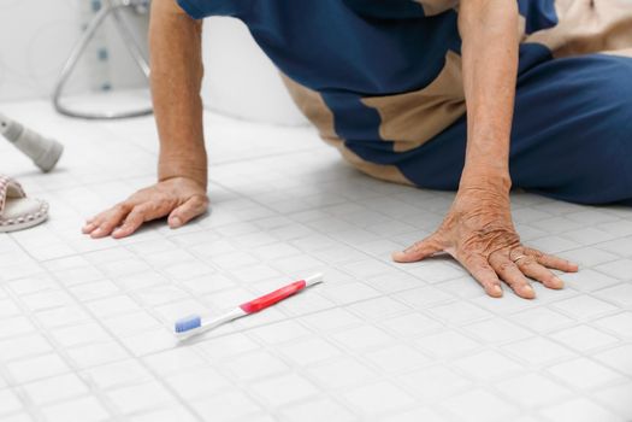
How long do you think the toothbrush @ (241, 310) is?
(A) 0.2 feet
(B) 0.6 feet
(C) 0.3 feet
(B)
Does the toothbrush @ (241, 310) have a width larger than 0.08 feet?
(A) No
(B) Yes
(A)
